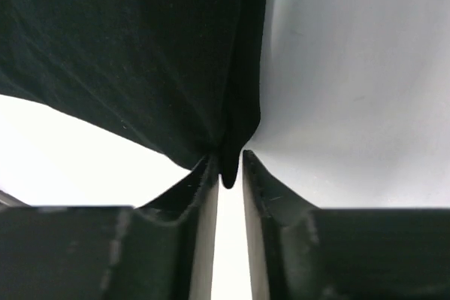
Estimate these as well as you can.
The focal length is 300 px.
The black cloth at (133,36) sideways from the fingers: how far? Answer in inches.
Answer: left 1.7 inches
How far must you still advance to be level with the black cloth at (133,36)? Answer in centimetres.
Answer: 3.2 centimetres
